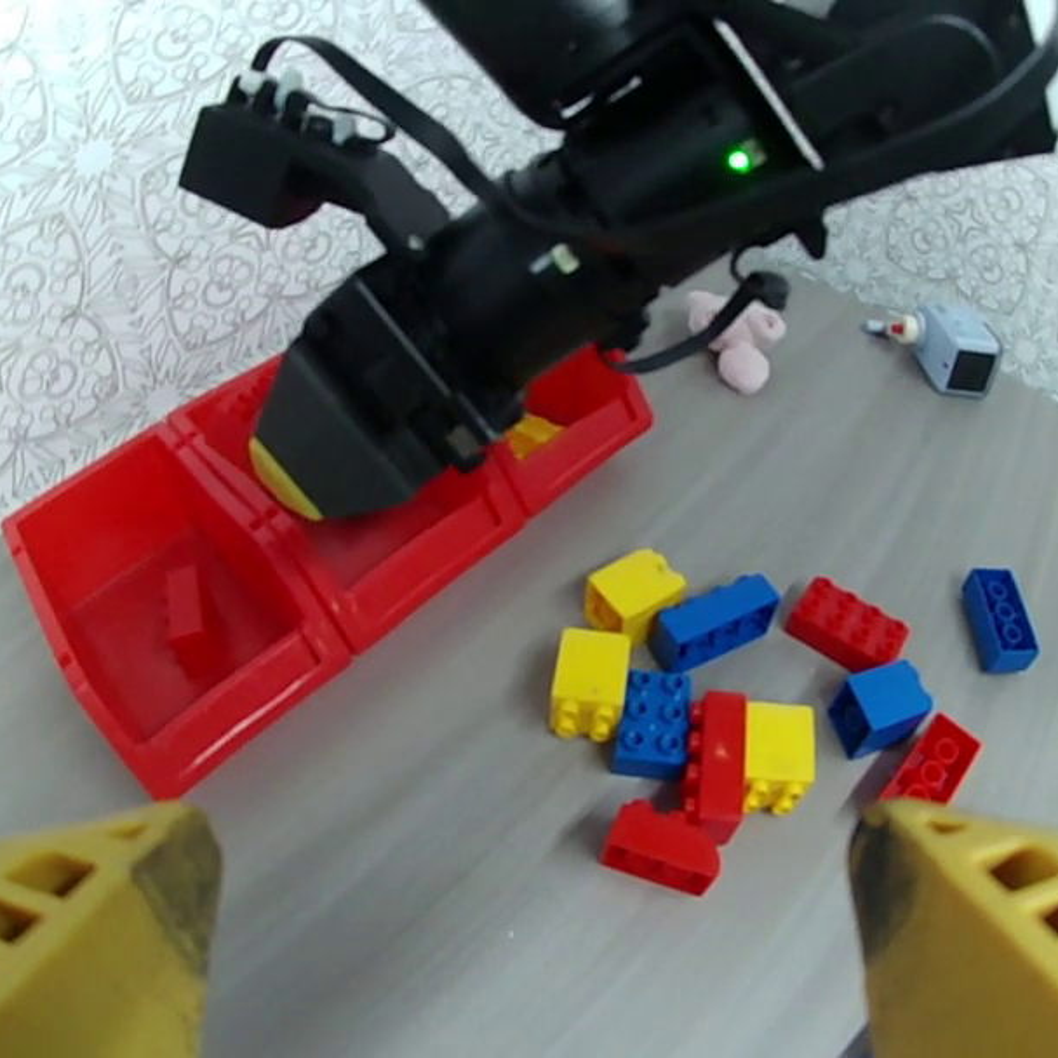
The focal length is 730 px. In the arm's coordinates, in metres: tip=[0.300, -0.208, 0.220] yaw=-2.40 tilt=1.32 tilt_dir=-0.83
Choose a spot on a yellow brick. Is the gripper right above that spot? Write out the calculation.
Yellow brick: pixel (594, 658)
Going straight down, the gripper lands at: (526, 1028)
Gap right in the picture ≈ 0.032 m
Gap up in the picture ≈ 0.164 m
Picture right, in the arm's axes = (cos(yaw), sin(yaw)) = (cos(-2.40), sin(-2.40)) = (-0.737, -0.675)
Picture up, in the arm's axes = (-sin(yaw), cos(yaw)) = (0.675, -0.737)
Move = gap right × picture right + gap up × picture up = 0.032 × (-0.737, -0.675) + 0.164 × (0.675, -0.737) = (0.087, -0.142) m
Goal = tip + move = (0.300, -0.208) + (0.087, -0.142) = (0.387, -0.350) m
Length of the move = √(0.087² + (-0.142)²) = 0.167 m
Lined up (within 0.02 m)? 0.167 ≥ 0.02, so no
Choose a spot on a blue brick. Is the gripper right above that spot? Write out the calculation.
Blue brick: pixel (996, 608)
Going straight down, the gripper lands at: (526, 1028)
Gap right in the picture ≈ 0.275 m
Gap up in the picture ≈ 0.186 m
Picture right, in the arm's axes = (cos(yaw), sin(yaw)) = (cos(-2.40), sin(-2.40)) = (-0.737, -0.675)
Picture up, in the arm's axes = (-sin(yaw), cos(yaw)) = (0.675, -0.737)
Move = gap right × picture right + gap up × picture up = 0.275 × (-0.737, -0.675) + 0.186 × (0.675, -0.737) = (-0.077, -0.323) m
Goal = tip + move = (0.300, -0.208) + (-0.077, -0.323) = (0.223, -0.531) m
Length of the move = √((-0.077)² + (-0.323)²) = 0.332 m
Lined up (within 0.02 m)? 0.332 ≥ 0.02, so no
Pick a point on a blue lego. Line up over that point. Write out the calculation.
Blue lego: pixel (884, 703)
Going straight down, the gripper lands at: (526, 1028)
Gap right in the picture ≈ 0.170 m
Gap up in the picture ≈ 0.128 m
Picture right, in the arm's axes = (cos(yaw), sin(yaw)) = (cos(-2.40), sin(-2.40)) = (-0.737, -0.675)
Picture up, in the arm's axes = (-sin(yaw), cos(yaw)) = (0.675, -0.737)
Move = gap right × picture right + gap up × picture up = 0.170 × (-0.737, -0.675) + 0.128 × (0.675, -0.737) = (-0.039, -0.209) m
Goal = tip + move = (0.300, -0.208) + (-0.039, -0.209) = (0.261, -0.417) m
Length of the move = √((-0.039)² + (-0.209)²) = 0.213 m
Lined up before the move (within 0.02 m)? 0.213 ≥ 0.02, so no
